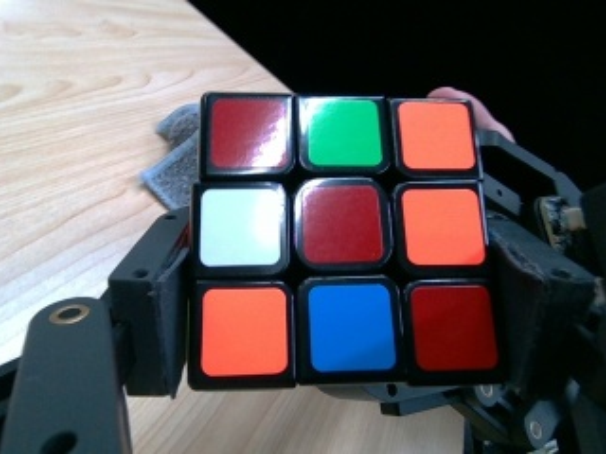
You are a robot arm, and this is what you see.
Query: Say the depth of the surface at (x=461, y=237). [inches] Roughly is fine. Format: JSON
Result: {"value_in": 3}
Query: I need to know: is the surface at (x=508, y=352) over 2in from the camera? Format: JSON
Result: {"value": true}
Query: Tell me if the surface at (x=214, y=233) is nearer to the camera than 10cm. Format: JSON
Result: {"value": true}
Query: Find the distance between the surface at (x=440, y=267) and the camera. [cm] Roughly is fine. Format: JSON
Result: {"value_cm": 9}
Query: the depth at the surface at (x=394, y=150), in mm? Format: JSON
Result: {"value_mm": 90}
